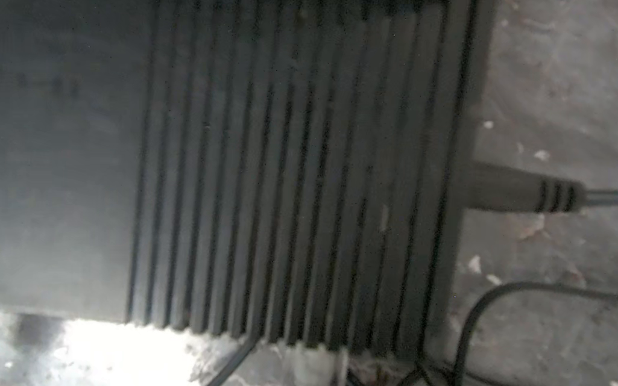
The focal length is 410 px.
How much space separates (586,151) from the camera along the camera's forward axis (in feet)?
0.297

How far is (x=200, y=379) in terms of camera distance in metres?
0.100

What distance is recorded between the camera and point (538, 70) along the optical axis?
0.288 feet

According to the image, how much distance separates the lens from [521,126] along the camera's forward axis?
9.0 centimetres

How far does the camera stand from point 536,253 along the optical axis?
95 millimetres

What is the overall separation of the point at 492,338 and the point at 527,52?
0.207ft

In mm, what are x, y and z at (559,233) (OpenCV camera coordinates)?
(59, 9, 94)

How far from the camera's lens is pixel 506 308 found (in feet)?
0.319

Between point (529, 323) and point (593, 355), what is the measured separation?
0.018 meters

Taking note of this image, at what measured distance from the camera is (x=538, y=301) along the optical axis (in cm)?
9.7

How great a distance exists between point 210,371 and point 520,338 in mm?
76

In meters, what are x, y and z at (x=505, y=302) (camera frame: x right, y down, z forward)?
(0.047, 0.025, 0.097)

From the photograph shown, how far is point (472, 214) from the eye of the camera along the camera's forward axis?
0.093m

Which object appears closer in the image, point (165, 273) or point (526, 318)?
point (165, 273)
